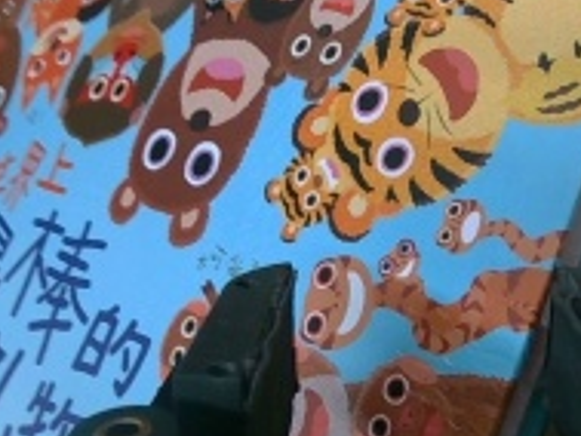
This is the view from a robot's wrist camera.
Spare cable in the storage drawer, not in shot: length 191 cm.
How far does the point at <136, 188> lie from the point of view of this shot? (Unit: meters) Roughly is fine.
0.19
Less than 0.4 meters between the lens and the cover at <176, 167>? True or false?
True.
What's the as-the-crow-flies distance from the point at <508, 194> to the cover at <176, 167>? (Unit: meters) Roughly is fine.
0.10
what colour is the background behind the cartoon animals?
Light blue
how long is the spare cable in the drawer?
The spare cable is 191 cm long.
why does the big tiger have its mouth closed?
It doesn't, its mouth is wide open.
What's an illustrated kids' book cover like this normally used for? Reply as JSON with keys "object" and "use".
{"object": "illustrated children's book", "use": "reading stories and looking at pictures"}
